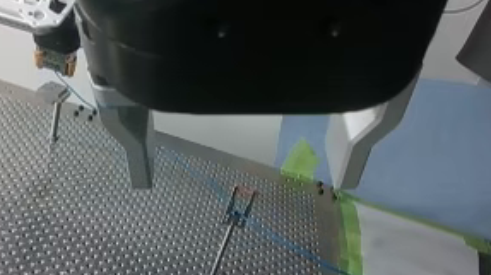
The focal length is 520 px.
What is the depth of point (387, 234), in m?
1.002
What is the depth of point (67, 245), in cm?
73.4
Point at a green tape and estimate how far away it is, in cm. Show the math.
Position in the image: (301, 163)
Edge pixels: (295, 177), (308, 143)
Span in pixels = √((308 − 295)² + (177 − 143)²) = 36 px
Real span ≈ 7.6 cm
Depth = focal length × real span / span in pixels = 520 × 7.6 / 36 = 109.8 cm
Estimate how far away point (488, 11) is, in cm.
147.4
